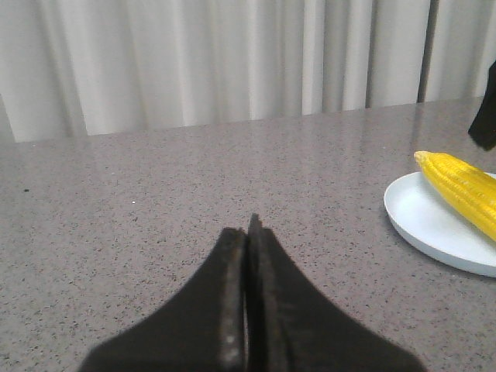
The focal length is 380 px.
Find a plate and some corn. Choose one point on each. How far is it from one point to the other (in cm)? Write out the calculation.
Plate: at (428, 222), depth ~ 40.6 cm
Corn: at (467, 189), depth ~ 38.8 cm
Gap in the image plane ~ 4.8 cm
Depth gap = 40.6 - 38.8 = 1.8 cm
Straight-line distance = sqrt(gap in the image plane**2 + depth gap**2) = sqrt(4.8**2 + 1.8**2) = 5.1 cm
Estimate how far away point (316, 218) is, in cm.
42.8
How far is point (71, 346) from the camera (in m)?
0.291
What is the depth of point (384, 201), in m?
0.414
